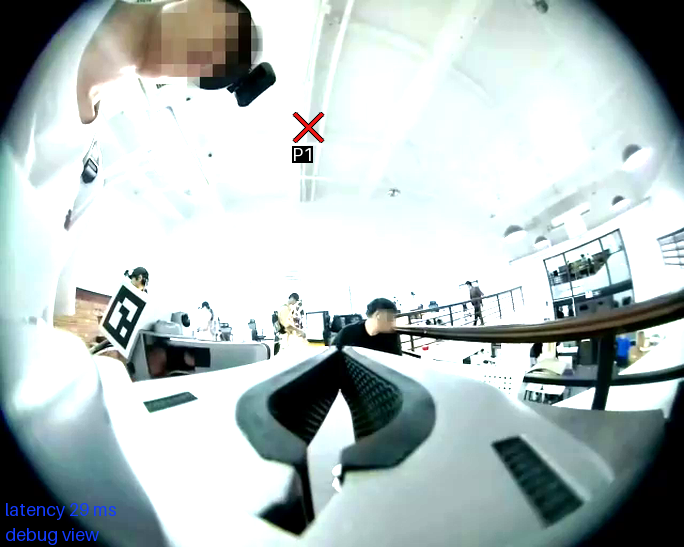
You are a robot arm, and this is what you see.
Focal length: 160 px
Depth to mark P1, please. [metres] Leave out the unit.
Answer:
1.62
